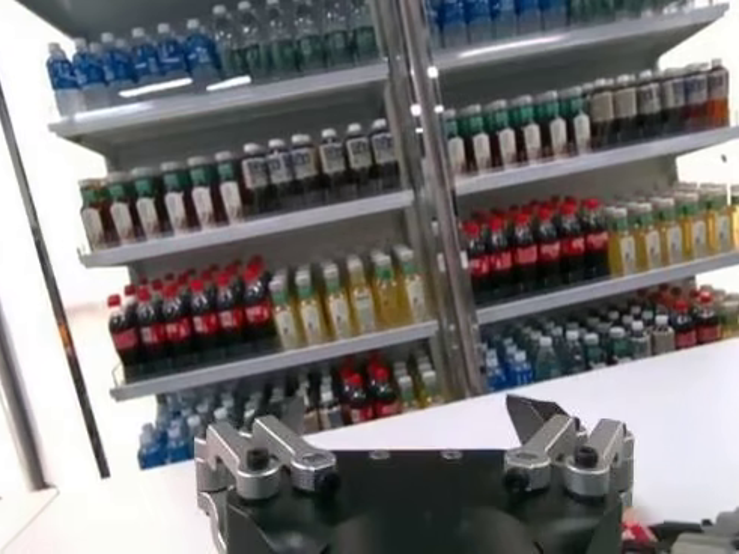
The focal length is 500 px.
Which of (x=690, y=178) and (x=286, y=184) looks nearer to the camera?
(x=286, y=184)

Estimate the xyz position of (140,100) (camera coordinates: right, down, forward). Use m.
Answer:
(-0.602, -0.464, 1.312)

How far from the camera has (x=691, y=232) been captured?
1398 mm

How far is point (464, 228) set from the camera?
138.0 centimetres

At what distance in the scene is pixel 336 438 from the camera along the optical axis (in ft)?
2.008

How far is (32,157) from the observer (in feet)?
5.873

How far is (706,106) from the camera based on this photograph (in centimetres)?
140.1

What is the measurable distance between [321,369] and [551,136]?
3.160 feet

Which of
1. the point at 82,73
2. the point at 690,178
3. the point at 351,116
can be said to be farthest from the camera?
the point at 690,178

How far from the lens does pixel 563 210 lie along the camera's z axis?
1399 millimetres

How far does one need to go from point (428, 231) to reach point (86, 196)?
0.886 metres

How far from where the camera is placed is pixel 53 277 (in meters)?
1.177

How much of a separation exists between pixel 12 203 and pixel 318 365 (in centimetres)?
131.2

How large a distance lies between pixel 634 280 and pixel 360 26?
40.08 inches

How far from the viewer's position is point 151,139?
1.521m

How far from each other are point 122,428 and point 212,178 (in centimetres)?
112.5

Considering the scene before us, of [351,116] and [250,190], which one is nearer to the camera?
[250,190]

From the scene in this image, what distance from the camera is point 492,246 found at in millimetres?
1370

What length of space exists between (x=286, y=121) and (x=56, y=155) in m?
0.906

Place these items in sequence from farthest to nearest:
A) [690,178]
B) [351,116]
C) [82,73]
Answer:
[690,178], [351,116], [82,73]

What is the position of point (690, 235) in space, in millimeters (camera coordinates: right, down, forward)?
(916, -118, 1400)

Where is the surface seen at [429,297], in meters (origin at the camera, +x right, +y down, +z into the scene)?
(0.165, 0.056, 1.358)
